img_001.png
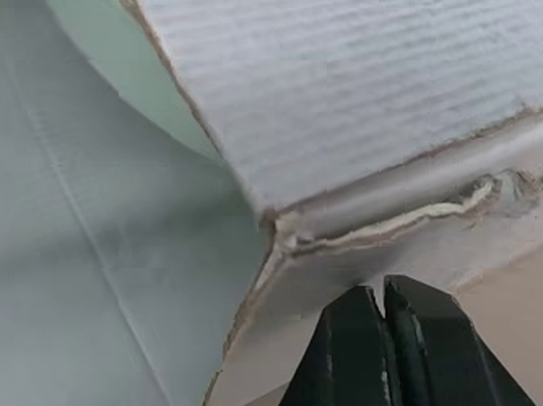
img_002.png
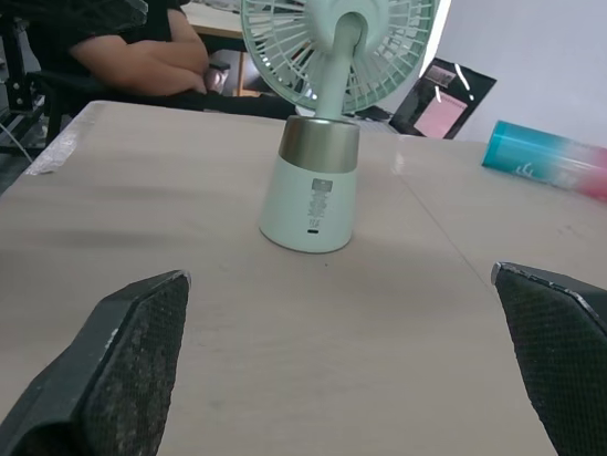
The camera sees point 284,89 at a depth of 12 inches.
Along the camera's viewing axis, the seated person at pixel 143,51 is 39 inches out.
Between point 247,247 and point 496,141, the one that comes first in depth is point 247,247.
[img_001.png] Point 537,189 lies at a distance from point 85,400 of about 4 inches.
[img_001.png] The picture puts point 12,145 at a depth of 6 inches.
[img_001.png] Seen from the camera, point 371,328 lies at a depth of 3 inches.
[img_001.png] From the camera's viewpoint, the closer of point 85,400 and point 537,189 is point 537,189.
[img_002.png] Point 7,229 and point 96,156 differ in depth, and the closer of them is point 7,229.
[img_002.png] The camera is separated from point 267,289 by 11 inches.
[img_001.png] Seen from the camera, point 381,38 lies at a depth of 3 inches.
